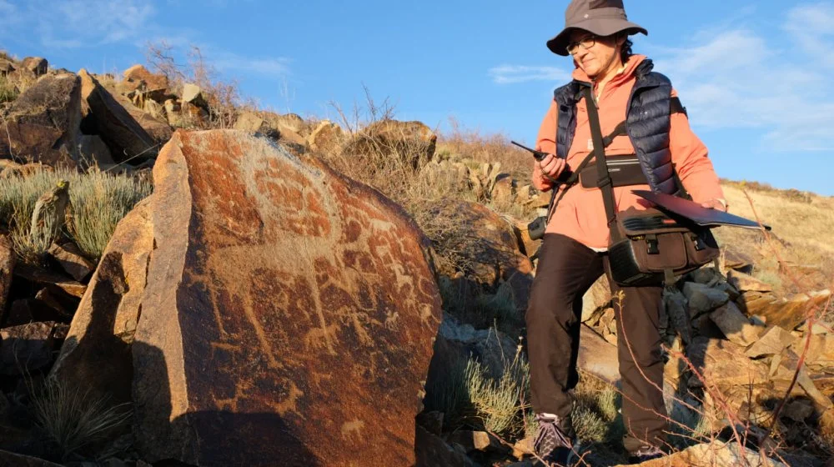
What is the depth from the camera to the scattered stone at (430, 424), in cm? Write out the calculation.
Edge pixels: (416, 422), (444, 422)
Physical size across the view ≈ 15.2 cm
Size in pixels = 444 − 416 = 28 px
Focal length ≈ 680 px
Depth = focal length × physical size / size in pixels = 680 × 15.2 / 28 = 369.1 cm
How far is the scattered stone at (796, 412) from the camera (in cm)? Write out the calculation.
Edge pixels: (782, 410), (814, 410)
Physical size across the view ≈ 31.6 cm
Size in pixels = 814 − 782 = 32 px
Depth = focal length × physical size / size in pixels = 680 × 31.6 / 32 = 671.5 cm
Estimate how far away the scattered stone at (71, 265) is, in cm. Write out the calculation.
Edge pixels: (52, 243), (88, 276)
Physical size across the view ≈ 28.1 cm
Size in pixels = √((88 − 52)² + (276 − 243)²) = 49 px
Depth = focal length × physical size / size in pixels = 680 × 28.1 / 49 = 390.0 cm
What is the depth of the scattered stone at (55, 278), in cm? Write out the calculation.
Edge pixels: (15, 267), (85, 291)
Physical size across the view ≈ 40.7 cm
Size in pixels = √((85 − 15)² + (291 − 267)²) = 74 px
Depth = focal length × physical size / size in pixels = 680 × 40.7 / 74 = 374.0 cm
